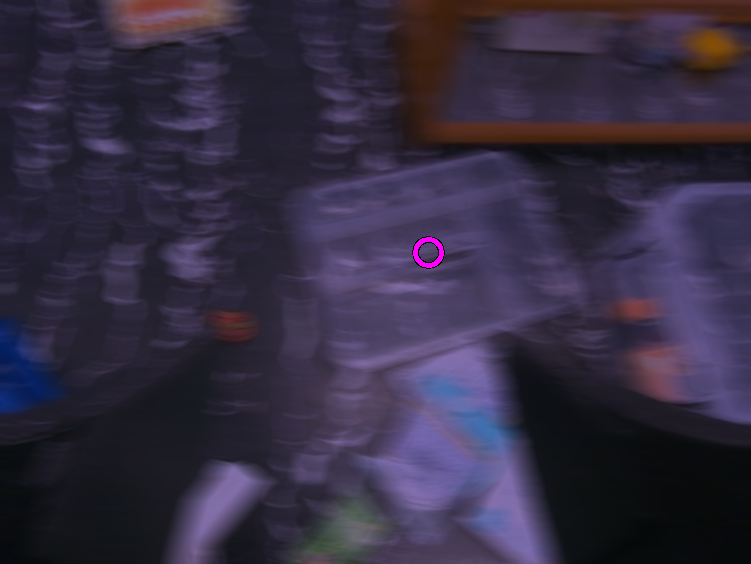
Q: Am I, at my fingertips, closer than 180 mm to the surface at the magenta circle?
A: No.
